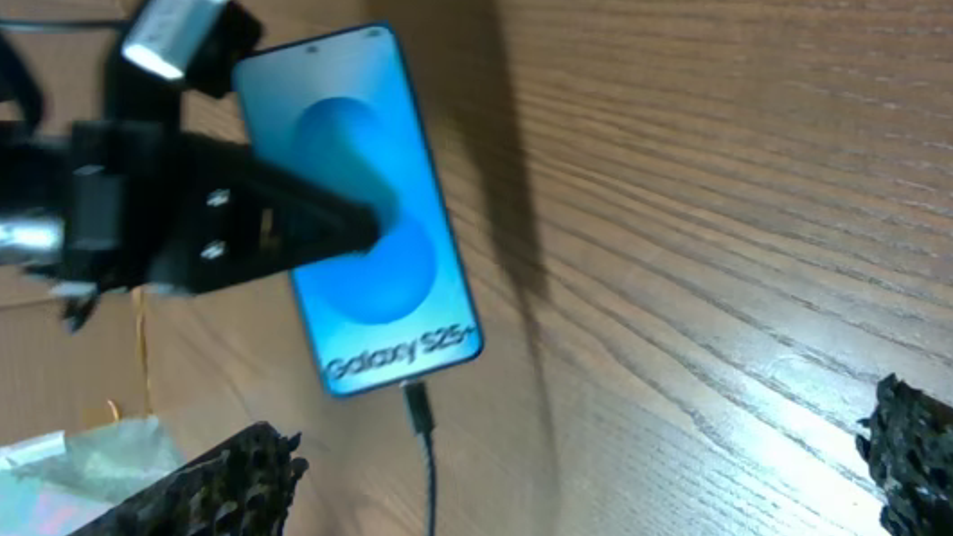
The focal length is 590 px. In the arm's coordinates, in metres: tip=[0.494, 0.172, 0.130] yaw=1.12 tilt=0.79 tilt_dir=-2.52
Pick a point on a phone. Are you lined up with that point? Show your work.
Phone: pixel (331, 116)
Where the gripper would land if it went straight down: (825, 321)
Error right in the image ≈ -0.185 m
Error up in the image ≈ 0.075 m
Image right, in the arm's axes = (cos(yaw), sin(yaw)) = (cos(1.12), sin(1.12)) = (0.436, 0.900)
Image up, in the arm's axes = (-sin(yaw), cos(yaw)) = (-0.900, 0.436)
Move = error right × image right + error up × image up = -0.185 × (0.436, 0.900) + 0.075 × (-0.900, 0.436) = (-0.148, -0.134) m
New position = tip + move = (0.494, 0.172) + (-0.148, -0.134) = (0.346, 0.038) m
Length of the move = √((-0.148)² + (-0.134)²) = 0.200 m
Lined up (within 0.02 m)? 0.200 ≥ 0.02, so no
